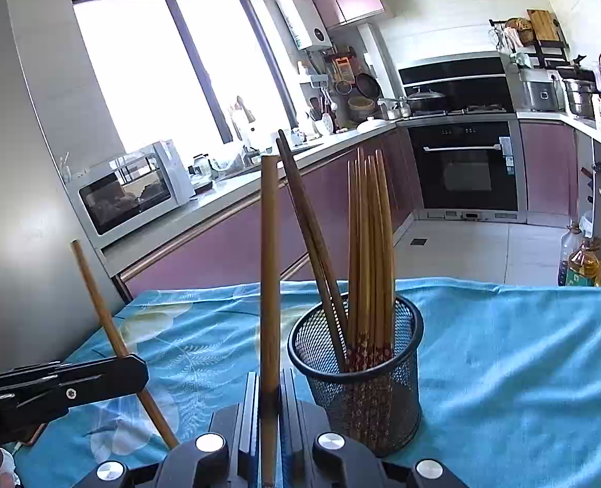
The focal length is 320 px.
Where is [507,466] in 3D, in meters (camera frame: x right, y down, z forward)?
(0.153, 0.142, 0.146)

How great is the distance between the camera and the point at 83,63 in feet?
3.477

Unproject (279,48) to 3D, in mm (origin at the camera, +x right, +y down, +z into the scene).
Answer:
(-116, -1548, 2161)

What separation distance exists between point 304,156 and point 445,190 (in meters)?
1.359

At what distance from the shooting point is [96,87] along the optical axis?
1.130 m

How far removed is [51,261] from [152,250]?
0.317 m

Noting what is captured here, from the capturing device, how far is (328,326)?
9.01 inches

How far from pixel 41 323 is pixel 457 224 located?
2445 millimetres

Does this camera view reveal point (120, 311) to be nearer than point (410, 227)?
Yes

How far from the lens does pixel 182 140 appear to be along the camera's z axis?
1.632 metres

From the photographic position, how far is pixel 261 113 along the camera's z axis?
2.176m

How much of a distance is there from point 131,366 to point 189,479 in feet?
0.310

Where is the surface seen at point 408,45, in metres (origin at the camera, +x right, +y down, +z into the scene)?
(0.954, -1.750, 2.269)

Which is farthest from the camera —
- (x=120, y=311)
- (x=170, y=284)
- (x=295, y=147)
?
(x=295, y=147)

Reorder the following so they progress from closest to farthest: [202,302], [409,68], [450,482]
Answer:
[450,482]
[202,302]
[409,68]

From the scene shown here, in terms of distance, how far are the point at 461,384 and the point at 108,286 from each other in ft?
2.263

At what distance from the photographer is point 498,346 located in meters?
0.252

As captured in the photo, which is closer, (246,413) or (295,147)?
(246,413)

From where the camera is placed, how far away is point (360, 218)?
0.238 metres

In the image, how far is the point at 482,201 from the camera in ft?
6.766

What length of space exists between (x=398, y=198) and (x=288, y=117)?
1.039m

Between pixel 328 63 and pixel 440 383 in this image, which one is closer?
pixel 440 383

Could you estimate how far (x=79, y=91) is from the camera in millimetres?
1062
